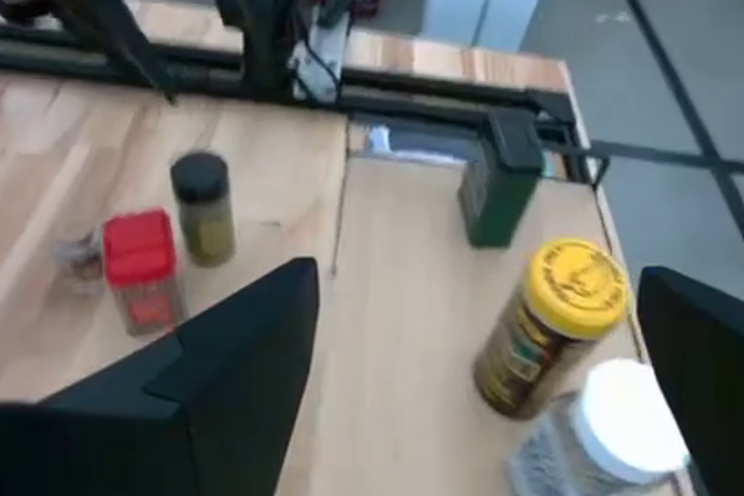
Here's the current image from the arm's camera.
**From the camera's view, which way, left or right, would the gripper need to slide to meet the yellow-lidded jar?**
right

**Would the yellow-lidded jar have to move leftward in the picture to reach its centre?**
yes

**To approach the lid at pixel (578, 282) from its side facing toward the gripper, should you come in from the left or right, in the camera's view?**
left

